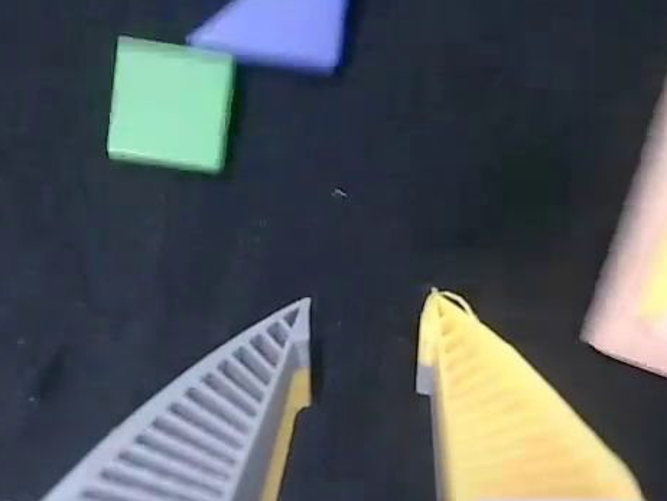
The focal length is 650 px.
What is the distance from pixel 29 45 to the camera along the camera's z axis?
0.203 metres

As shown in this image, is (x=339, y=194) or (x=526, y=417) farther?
(x=339, y=194)

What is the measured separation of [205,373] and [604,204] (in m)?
0.148

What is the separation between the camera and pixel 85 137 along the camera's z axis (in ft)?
0.669

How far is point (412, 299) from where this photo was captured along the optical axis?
20.8cm

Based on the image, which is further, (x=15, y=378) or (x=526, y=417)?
(x=15, y=378)

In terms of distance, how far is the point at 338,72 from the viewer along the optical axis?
0.201 meters

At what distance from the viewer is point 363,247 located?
20.6 cm

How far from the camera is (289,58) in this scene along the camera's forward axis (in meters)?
0.197

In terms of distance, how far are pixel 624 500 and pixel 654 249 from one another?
13.9 cm

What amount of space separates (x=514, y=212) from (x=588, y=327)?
0.044m

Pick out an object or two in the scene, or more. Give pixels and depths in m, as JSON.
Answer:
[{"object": "green square", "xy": [172, 101], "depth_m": 0.195}]

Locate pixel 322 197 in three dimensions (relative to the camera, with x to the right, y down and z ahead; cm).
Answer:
(-0.3, -1.7, 20.5)

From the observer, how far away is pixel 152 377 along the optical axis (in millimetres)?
211

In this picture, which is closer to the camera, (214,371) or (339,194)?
(214,371)

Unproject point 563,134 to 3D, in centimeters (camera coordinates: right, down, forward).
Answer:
(7.2, -3.6, 20.3)

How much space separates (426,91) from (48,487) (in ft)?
0.569

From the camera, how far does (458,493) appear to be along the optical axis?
0.276 ft
